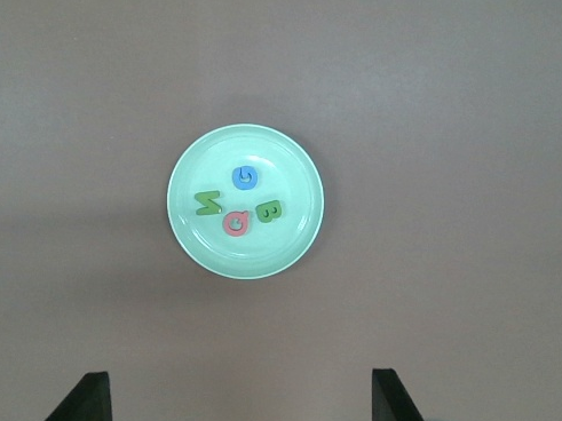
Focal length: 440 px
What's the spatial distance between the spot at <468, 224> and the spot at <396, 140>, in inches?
5.9 inches
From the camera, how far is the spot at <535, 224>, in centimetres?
59.4 centimetres
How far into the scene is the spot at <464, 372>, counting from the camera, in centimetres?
62.8 centimetres
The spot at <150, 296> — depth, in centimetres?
60.9 centimetres
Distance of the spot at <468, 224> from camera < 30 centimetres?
No
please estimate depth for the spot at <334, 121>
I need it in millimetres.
572 millimetres
